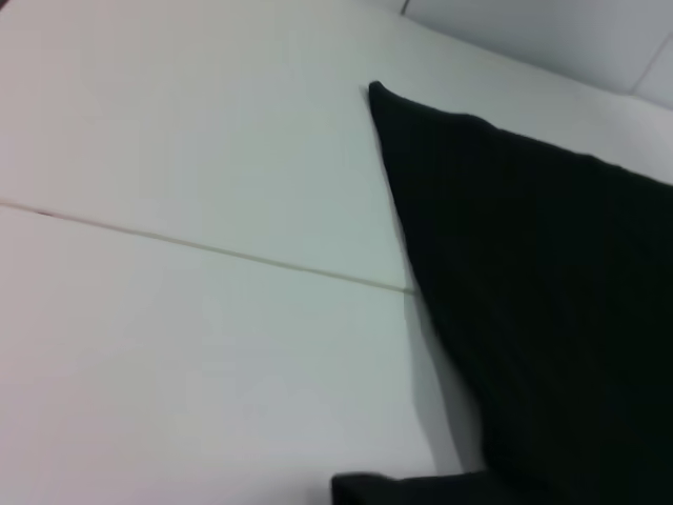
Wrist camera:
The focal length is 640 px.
**The spot at <302, 440> and the spot at <552, 52>: which one is nearer to the camera?**
the spot at <302, 440>

**Tell me if the spot at <658, 227> is nearer to the camera than 30 cm. Return a boolean.**
false

**The spot at <345, 66> is how far from the camera in centimeters?**
roughly 62.9 cm

**Report the depth value at the spot at <229, 308>. (Unit: centimeters)**
roughly 31.3 cm

**Work out how far the spot at <591, 88> is from the camera's viewpoint. (Unit: centimeters)**
roughly 89.5 cm

**Could you work out the distance between the spot at <589, 114> and the spot at <345, 66> in centimeters?**
roughly 34.4 cm

